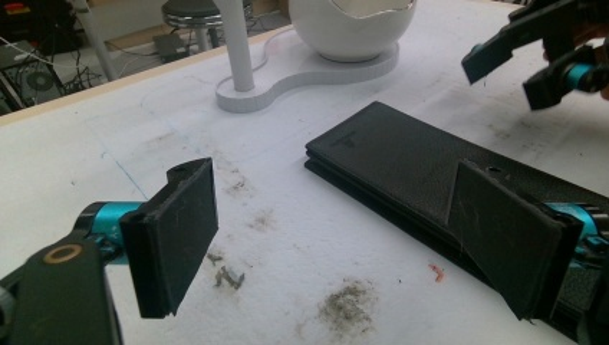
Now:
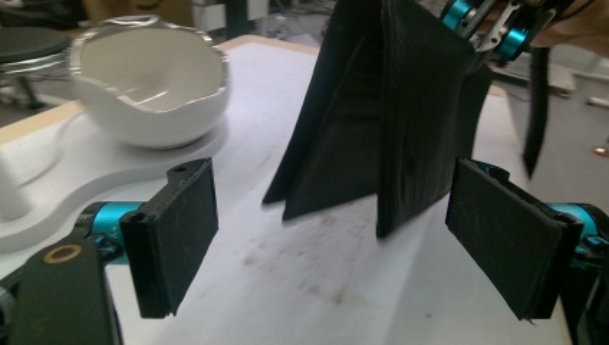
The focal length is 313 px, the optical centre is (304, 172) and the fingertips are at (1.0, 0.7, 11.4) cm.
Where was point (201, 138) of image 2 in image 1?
[377, 57]
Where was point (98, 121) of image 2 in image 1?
[300, 32]
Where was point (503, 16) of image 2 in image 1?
out of view
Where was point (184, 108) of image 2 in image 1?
[376, 18]
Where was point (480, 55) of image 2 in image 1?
out of view
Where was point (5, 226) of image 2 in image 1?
[240, 93]
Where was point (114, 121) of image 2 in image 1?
[315, 29]
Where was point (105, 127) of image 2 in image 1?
[305, 36]
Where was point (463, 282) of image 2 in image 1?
out of view
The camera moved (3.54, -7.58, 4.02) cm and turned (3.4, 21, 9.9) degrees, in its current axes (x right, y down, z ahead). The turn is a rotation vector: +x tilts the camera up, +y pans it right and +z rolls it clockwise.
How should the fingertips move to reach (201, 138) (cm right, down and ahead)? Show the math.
Match in image 1: (377, 57)
Lens distortion: small
With the camera's turn undone = (377, 57) rotated by (-3.4, -21, -9.9) degrees = (242, 78)
Parallax in y = 78 − 138 = -60 px
Pixels from centre = 78 − 172 = -94 px
Depth = (focal length × move down − pixels from centre × move ahead) ÷ parallax = (313 × (-7.58) − (-94) × 4.02) ÷ (-60) = (-2372.54 − (-377.88)) ÷ (-60) = -1994.66 ÷ (-60) = 33.2 cm
Right of the camera = (x − centre x) × depth ÷ focal length = (201 − 304) × 33.2 ÷ 313 = -10.9 cm
Down from the camera = (y − centre y) × depth ÷ focal length = (138 − 172) × 33.2 ÷ 313 = -3.6 cm
From the fingertips = (right, down, depth) − fingertips = (-10.9, -3.6, 33.2) − (1.0, 0.7, 11.4) = (-11.9, -4.3, 21.8) cm
Between the fingers? no
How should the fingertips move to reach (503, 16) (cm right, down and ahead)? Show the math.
Match in image 1: out of view, so can't triangulate
Depth by eye ≈ 17.9 cm
Right of the camera = (x − centre x) × depth ÷ focal length = (503 − 304) × 17.9 ÷ 313 = 11.4 cm
Down from the camera = (y − centre y) × depth ÷ focal length = (16 − 172) × 17.9 ÷ 313 = -8.9 cm
From the fingertips = (right, down, depth) − fingertips = (11.4, -8.9, 17.9) − (1.0, 0.7, 11.4) = (10.4, -9.6, 6.5) cm
Between the fingers? no
